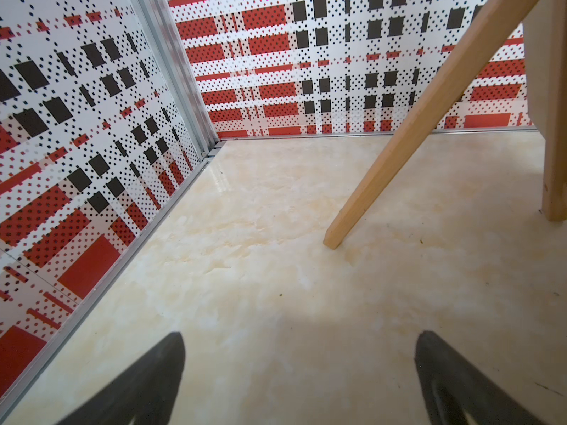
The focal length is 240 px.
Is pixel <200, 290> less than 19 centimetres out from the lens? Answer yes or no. No.
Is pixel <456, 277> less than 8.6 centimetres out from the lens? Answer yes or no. No.
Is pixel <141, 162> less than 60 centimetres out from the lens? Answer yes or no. Yes.
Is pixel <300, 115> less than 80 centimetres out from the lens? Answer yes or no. Yes.
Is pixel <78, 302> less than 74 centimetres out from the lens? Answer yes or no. Yes.
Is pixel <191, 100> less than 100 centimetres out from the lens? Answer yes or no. Yes.
